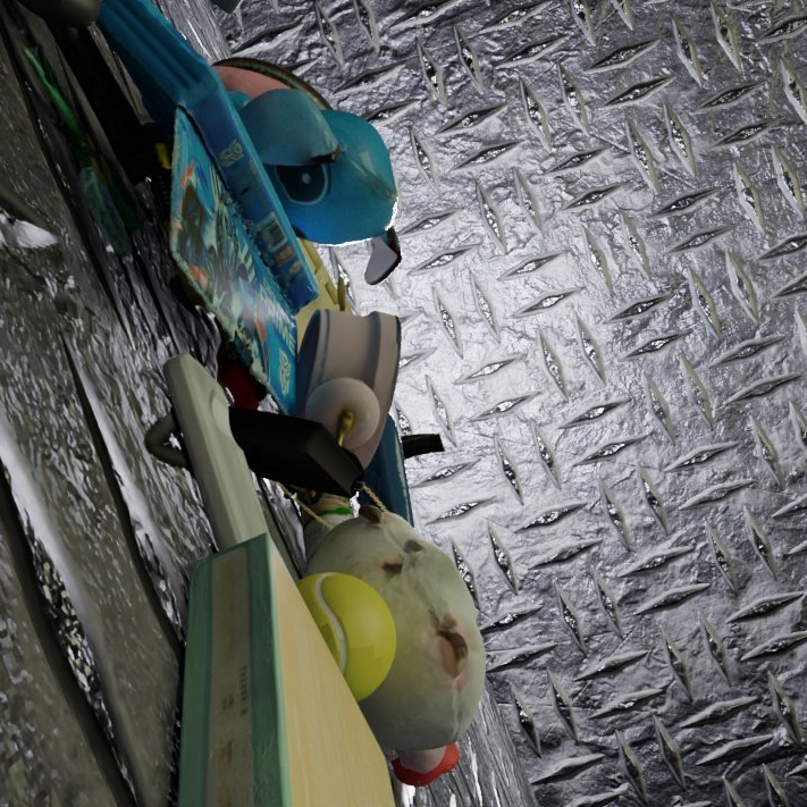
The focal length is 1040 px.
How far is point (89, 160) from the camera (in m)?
0.54
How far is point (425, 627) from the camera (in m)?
0.56
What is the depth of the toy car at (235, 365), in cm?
71.5
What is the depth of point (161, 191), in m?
0.72
